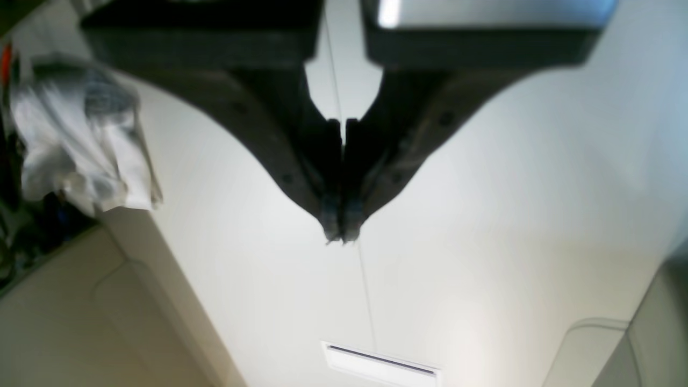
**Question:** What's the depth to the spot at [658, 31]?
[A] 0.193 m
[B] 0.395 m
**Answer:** A

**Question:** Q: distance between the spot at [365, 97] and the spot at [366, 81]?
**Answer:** 0.013 m

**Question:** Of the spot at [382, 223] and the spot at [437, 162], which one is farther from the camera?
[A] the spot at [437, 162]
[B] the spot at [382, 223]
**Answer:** B

